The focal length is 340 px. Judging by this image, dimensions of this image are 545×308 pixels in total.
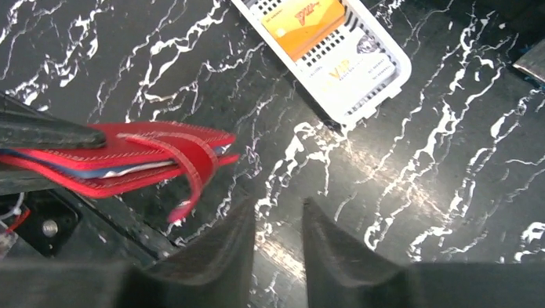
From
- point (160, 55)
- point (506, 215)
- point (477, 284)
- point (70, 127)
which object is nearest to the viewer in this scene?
point (477, 284)

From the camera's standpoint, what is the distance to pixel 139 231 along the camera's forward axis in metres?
0.434

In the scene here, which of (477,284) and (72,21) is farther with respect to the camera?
(72,21)

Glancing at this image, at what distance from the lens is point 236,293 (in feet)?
0.282

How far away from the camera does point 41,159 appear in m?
0.135

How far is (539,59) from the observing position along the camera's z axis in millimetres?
358

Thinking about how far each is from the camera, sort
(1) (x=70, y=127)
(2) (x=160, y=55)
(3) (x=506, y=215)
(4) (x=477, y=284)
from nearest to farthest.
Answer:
(4) (x=477, y=284) → (1) (x=70, y=127) → (3) (x=506, y=215) → (2) (x=160, y=55)

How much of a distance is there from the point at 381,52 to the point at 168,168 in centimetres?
31.2

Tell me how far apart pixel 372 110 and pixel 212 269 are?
329mm

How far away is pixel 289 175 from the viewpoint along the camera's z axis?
413 millimetres

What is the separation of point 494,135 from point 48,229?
0.562 meters

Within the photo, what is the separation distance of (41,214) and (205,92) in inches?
10.38

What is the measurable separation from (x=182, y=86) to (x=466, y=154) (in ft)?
1.171

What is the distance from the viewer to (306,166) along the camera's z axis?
1.350ft

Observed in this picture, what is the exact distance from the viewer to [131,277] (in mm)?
36

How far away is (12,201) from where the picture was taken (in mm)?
426

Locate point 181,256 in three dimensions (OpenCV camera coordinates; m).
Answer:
(-0.022, 0.025, 0.081)

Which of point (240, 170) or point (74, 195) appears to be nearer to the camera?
point (240, 170)

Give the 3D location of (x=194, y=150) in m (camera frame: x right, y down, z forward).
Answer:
(-0.038, -0.002, 0.169)

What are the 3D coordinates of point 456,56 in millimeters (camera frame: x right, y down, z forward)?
(221, -118, 401)

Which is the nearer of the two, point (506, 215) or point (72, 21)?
point (506, 215)

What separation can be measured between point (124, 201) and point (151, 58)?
188 millimetres

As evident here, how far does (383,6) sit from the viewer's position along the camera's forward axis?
415 millimetres
